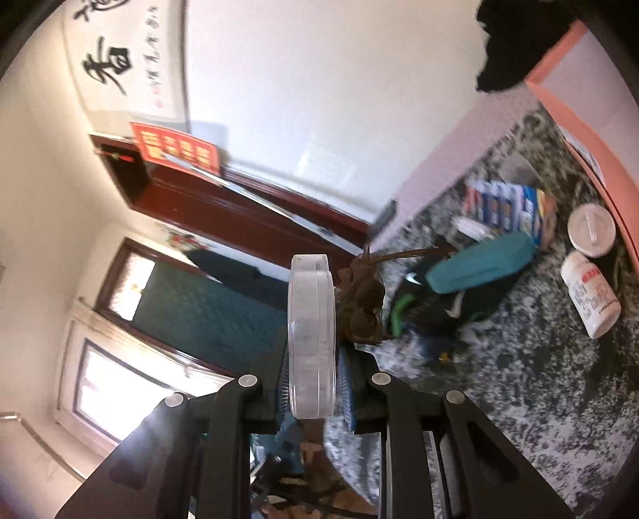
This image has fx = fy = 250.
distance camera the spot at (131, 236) 235.7cm
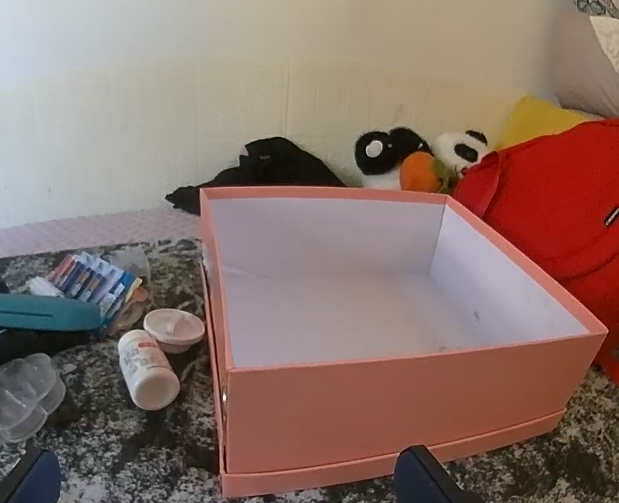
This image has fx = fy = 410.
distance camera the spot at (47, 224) 72.5cm
